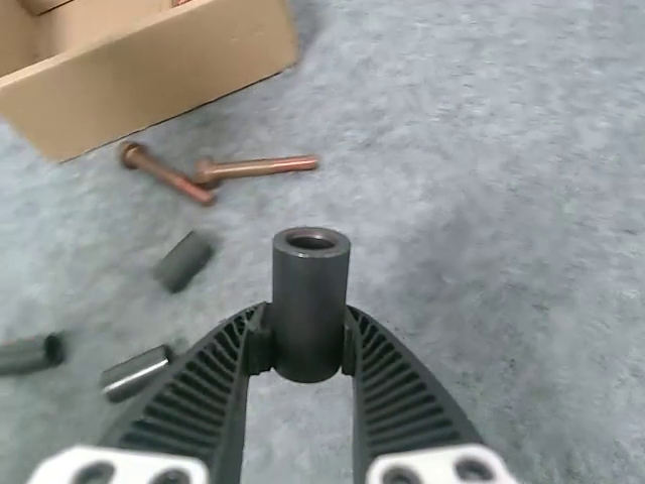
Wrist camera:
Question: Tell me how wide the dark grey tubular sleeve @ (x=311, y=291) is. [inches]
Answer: To grasp the dark grey tubular sleeve @ (x=311, y=291), the gripper must open about 0.8 inches.

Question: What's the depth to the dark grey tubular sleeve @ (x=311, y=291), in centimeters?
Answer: From where the picture was taken, the dark grey tubular sleeve @ (x=311, y=291) is about 11.5 centimeters away.

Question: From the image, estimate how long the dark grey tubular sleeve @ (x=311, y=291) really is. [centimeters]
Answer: The span of the dark grey tubular sleeve @ (x=311, y=291) along its longest direction is 4.3 centimeters.

